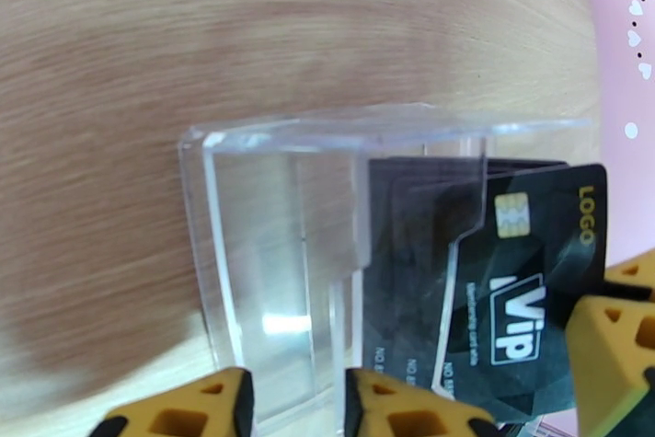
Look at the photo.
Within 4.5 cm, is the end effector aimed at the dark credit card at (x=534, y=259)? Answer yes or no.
No
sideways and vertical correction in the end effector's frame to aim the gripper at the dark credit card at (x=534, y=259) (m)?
0.061 m right, then 0.031 m up
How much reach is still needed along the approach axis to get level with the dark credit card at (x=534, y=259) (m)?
Approx. 0.008 m
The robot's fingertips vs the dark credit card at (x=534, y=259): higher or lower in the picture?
Lower
